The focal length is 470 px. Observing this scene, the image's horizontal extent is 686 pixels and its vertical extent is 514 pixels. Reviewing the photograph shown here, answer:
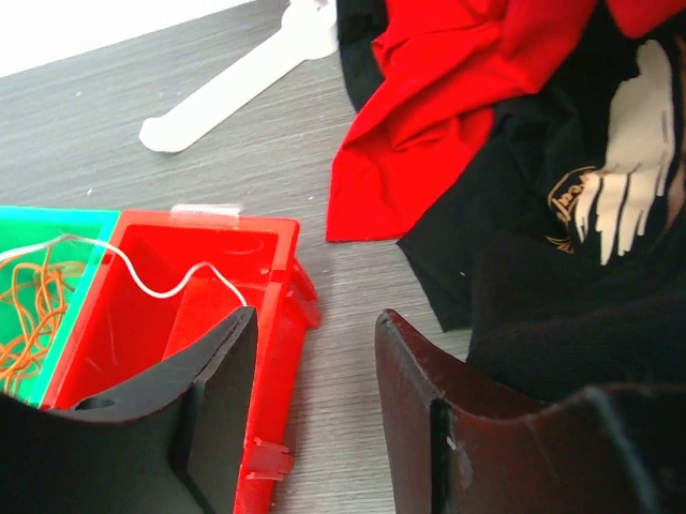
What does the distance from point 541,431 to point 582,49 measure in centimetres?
30.1

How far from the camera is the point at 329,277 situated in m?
0.322

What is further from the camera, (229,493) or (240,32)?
(240,32)

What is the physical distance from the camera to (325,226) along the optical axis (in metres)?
0.342

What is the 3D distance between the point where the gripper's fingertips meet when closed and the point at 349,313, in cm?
16.0

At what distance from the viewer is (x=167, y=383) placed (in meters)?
0.082

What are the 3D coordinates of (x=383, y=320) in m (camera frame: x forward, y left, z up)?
(0.134, -0.011, -0.018)

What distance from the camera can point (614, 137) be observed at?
289 millimetres

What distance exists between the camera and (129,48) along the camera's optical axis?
50.3cm

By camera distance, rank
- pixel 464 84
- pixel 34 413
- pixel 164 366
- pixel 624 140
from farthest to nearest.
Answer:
pixel 464 84, pixel 624 140, pixel 164 366, pixel 34 413

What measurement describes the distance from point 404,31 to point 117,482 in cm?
36.9

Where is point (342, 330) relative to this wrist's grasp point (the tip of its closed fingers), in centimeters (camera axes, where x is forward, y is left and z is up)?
(15.4, -0.9, -2.8)

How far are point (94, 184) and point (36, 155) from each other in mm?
98

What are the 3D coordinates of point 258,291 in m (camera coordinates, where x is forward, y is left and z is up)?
(0.325, 0.060, -0.025)

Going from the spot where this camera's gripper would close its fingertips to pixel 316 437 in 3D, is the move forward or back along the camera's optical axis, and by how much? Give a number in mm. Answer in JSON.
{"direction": "forward", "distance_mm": 127}

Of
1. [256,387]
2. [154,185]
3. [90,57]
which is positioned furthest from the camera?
[90,57]

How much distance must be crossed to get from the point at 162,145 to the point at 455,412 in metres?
0.388

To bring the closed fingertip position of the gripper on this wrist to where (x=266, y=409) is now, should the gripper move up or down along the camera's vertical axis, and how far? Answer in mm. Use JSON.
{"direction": "down", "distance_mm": 60}

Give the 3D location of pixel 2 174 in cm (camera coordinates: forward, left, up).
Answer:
(45.5, 34.8, 8.5)

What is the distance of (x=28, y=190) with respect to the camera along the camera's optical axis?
434mm

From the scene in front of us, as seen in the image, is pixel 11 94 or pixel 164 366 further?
pixel 11 94

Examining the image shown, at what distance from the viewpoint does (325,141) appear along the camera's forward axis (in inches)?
14.89

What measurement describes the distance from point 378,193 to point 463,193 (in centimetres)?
6.1

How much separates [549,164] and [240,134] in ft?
0.821

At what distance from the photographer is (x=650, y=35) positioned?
29.1 centimetres

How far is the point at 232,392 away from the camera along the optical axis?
104 millimetres

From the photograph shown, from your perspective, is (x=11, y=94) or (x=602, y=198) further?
(x=11, y=94)
